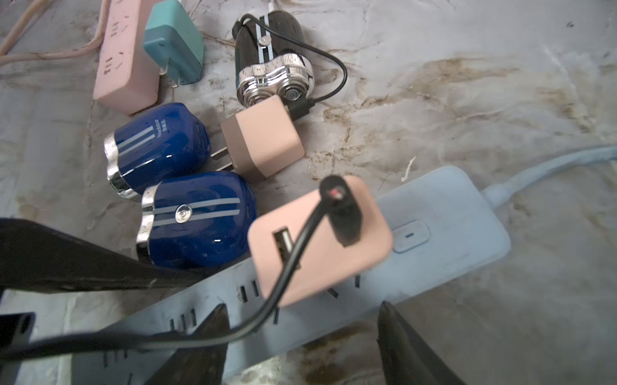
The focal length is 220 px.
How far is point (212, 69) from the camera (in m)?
0.199
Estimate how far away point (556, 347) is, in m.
0.099
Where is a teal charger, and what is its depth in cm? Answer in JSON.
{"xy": [172, 38], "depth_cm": 16.7}
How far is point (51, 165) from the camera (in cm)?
21.1
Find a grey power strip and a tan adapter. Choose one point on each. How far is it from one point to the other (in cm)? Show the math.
Grey power strip: at (451, 235), depth ≈ 10.2 cm
Tan adapter: at (264, 146), depth ≈ 13.2 cm
Offset in the image plane ≈ 10.4 cm
Depth offset = 13.2 - 10.2 = 3.0 cm
Straight-line distance = √(offset in the image plane² + depth offset²) = √(10.4² + 3.0²) = 10.8 cm
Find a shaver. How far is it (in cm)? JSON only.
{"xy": [157, 149], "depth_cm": 14.5}
